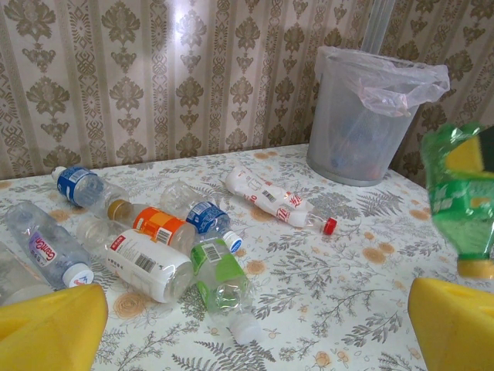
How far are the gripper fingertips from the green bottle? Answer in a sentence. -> The distance separating the green bottle from the fingertips is 11.4 inches.
